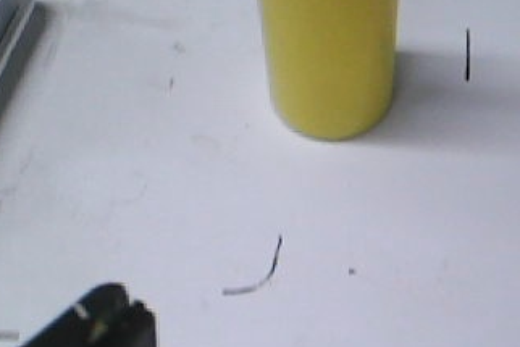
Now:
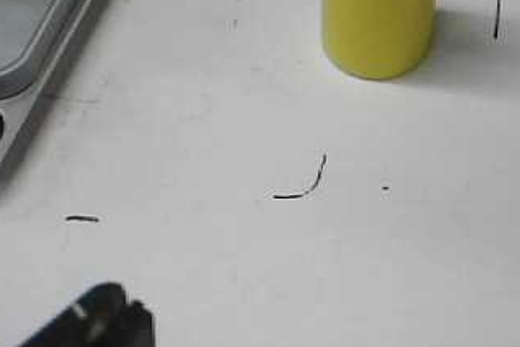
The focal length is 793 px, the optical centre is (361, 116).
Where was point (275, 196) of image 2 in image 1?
[224, 291]
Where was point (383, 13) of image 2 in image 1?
[335, 73]
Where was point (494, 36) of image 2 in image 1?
[466, 78]
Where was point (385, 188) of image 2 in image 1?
[351, 270]
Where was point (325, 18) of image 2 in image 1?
[270, 79]
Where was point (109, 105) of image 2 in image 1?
[28, 196]
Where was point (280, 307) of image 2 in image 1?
out of view
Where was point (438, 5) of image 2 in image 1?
[400, 46]
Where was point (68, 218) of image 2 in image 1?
out of view
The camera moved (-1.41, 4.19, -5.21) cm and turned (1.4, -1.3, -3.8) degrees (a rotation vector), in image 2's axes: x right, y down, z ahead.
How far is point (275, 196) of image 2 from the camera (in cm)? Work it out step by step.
Same point in image 1: (224, 291)
Lens distortion: small
Corrected for the turn = (224, 291) rotated by (-1.4, 1.3, 3.8) degrees = (230, 302)
Disparity in y = 302 - 196 = 106 px
Pixels from centre = 302 - 116 = 186 px
Depth = (focal length × move down - pixels from centre × move ahead) / disparity = (793 × 4.19 - 186 × (-5.21)) / 106 = (3322.67 - (-969.06)) / 106 = 4291.73 / 106 = 40.5 cm
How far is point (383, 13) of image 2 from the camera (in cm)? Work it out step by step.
Same point in image 1: (335, 73)
Lens distortion: small
Corrected for the turn = (335, 73) rotated by (-1.4, 1.3, 3.8) degrees = (355, 91)
Disparity in y = 91 - 13 = 78 px
Pixels from centre = 91 - 116 = -25 px
Depth = (focal length × move down - pixels from centre × move ahead) / disparity = (793 × 4.19 - (-25) × (-5.21)) / 78 = (3322.67 - 130.25) / 78 = 3192.42 / 78 = 40.9 cm
